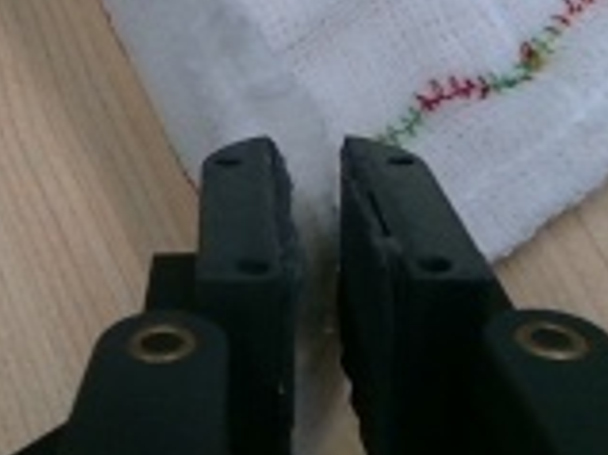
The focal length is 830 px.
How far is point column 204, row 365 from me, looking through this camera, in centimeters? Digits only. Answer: 6.6
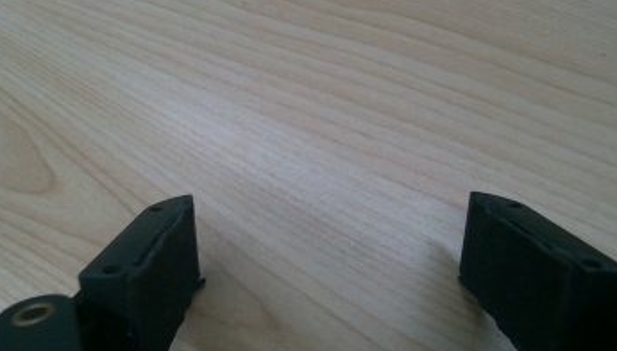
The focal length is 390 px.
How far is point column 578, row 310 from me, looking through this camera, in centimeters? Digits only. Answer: 6.1
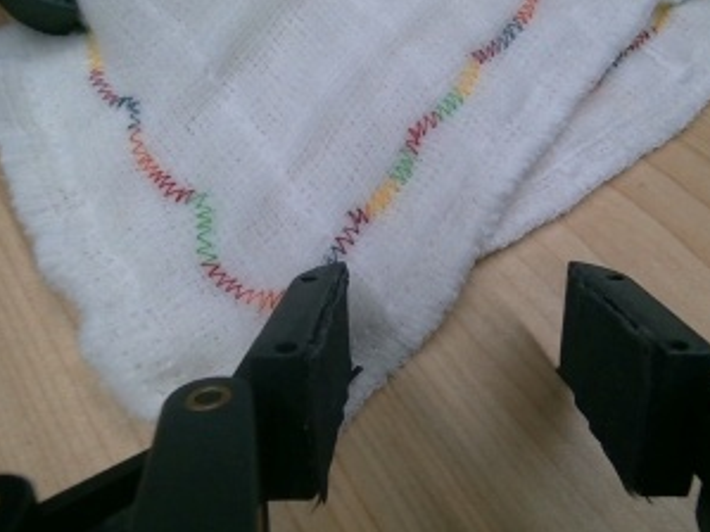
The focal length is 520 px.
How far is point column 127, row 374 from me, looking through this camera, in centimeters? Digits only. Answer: 11.1
